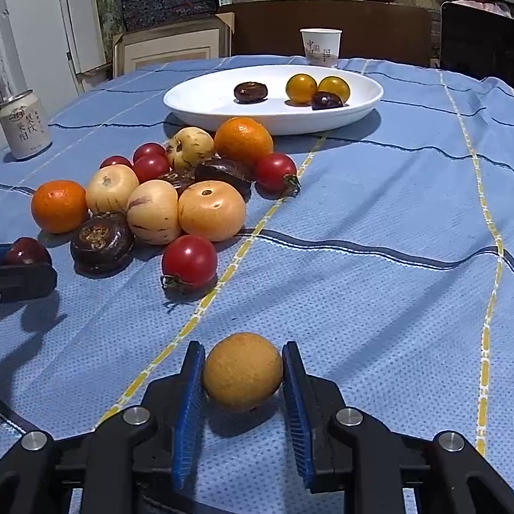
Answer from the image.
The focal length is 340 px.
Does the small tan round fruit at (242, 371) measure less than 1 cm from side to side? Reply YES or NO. NO
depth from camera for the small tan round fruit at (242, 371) approx. 4.2 in
